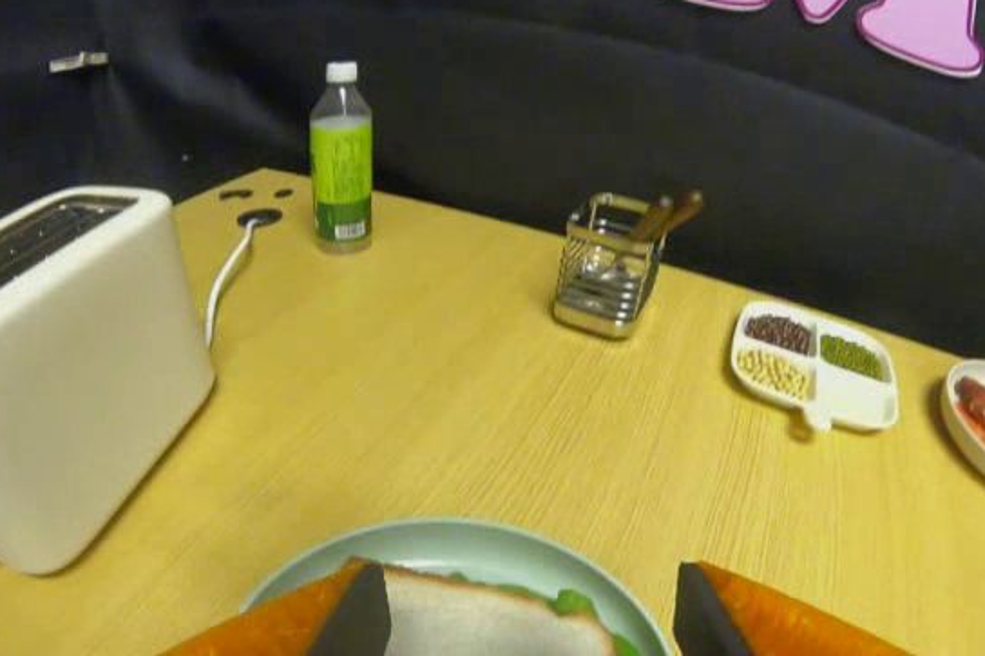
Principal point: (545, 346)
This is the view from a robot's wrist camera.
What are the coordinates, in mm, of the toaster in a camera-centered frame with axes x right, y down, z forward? -225, -5, 218
